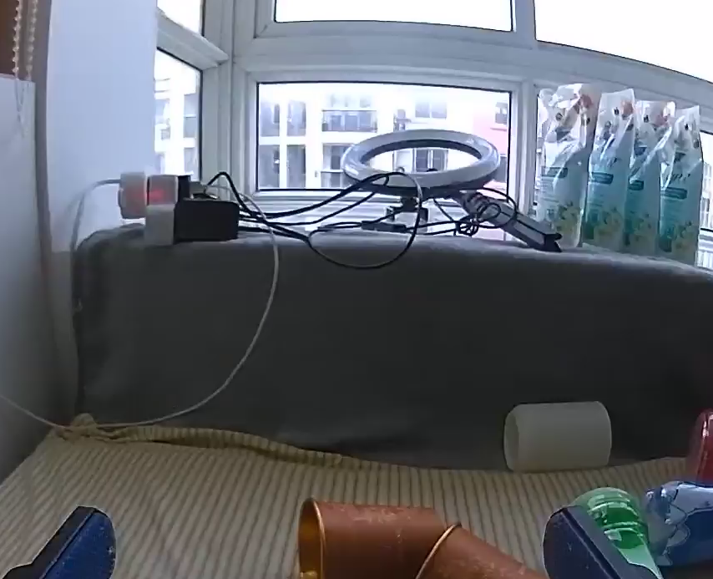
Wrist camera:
Work out how far the spot at pixel <142, 566> is from the camera's viewpoint.
About 0.295m

which is deeper the spot at pixel <3, 340> or the spot at pixel <439, 537>
The spot at pixel <3, 340>

What depth does the camera see the spot at pixel <366, 178> at?
About 0.730m

which is deeper the spot at pixel <186, 52> or the spot at pixel <245, 396>
The spot at pixel <186, 52>

Give me the depth of the spot at pixel <251, 227>.
About 0.518m

